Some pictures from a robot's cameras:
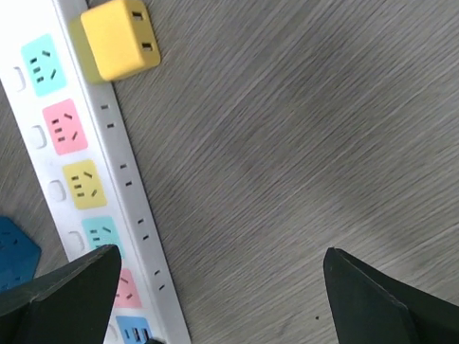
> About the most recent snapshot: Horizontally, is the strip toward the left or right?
left
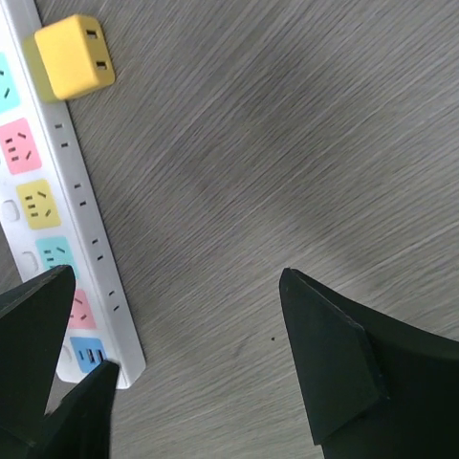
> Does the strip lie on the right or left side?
left
